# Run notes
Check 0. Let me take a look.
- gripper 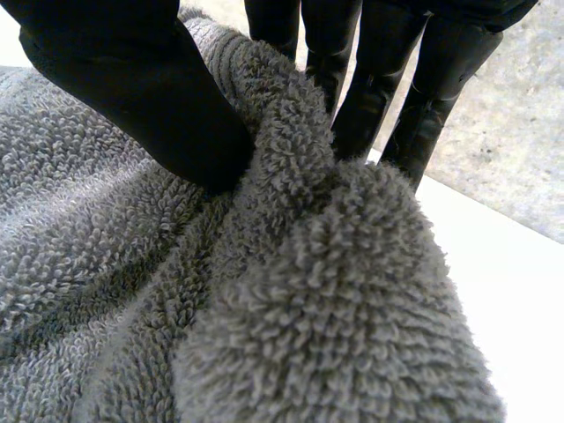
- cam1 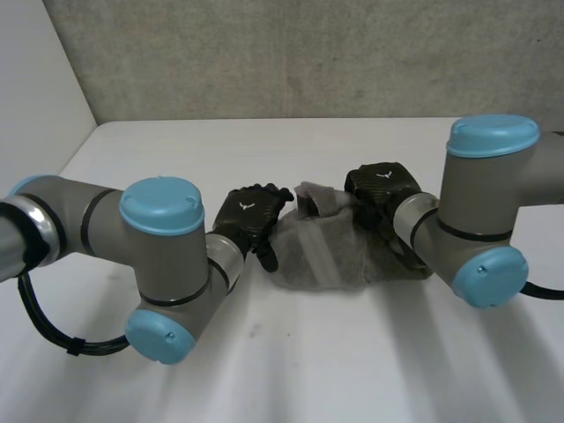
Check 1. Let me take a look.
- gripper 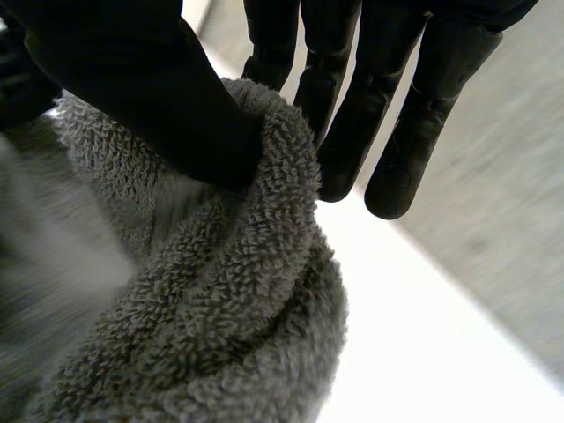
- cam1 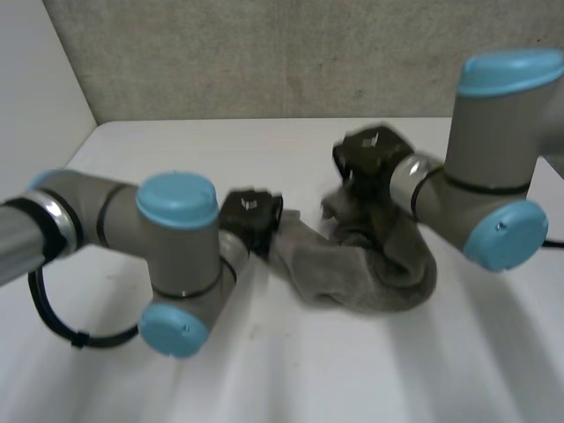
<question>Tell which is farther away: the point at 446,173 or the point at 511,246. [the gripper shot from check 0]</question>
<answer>point at 446,173</answer>
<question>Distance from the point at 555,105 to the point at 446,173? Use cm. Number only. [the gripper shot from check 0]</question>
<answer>16.5</answer>
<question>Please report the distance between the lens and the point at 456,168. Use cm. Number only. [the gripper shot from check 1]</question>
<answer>55.4</answer>
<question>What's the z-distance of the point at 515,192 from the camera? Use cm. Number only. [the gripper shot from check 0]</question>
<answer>52.3</answer>
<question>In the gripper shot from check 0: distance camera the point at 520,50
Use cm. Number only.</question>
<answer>47.5</answer>
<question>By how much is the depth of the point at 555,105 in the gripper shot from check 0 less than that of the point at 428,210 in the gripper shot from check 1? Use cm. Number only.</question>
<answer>12.0</answer>
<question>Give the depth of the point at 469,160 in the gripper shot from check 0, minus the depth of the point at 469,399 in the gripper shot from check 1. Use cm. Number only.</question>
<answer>20.4</answer>
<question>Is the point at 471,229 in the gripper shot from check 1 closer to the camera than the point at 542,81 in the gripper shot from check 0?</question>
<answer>no</answer>
